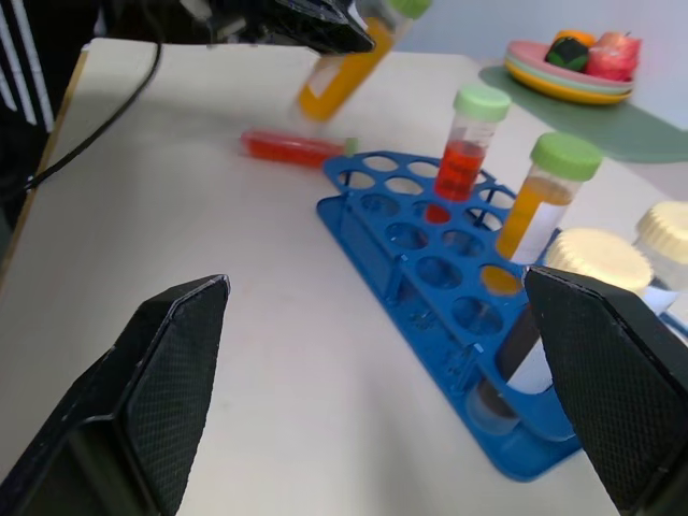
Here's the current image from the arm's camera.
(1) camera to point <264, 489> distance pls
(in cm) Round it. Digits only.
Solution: 19
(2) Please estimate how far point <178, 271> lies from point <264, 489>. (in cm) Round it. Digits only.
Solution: 15
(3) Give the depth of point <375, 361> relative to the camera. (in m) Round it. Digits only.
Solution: 0.25
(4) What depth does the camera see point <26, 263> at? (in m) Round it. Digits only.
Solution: 0.27
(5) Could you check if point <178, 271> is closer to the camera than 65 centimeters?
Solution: Yep
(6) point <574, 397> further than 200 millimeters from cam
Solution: Nope
